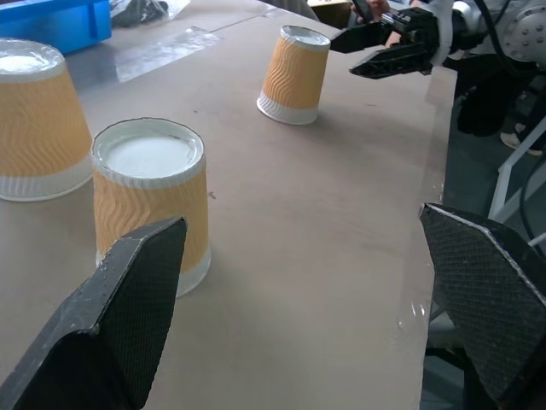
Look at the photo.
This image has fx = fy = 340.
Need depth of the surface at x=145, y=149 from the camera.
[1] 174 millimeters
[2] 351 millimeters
1
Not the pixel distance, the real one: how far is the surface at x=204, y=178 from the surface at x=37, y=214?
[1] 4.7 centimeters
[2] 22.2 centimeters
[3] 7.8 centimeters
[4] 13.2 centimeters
4
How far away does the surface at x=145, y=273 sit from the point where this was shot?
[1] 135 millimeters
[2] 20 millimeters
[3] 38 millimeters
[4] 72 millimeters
4
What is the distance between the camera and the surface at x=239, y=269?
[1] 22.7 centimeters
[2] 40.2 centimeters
1
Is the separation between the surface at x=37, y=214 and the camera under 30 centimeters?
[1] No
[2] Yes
2
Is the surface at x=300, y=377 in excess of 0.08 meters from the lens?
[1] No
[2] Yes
2
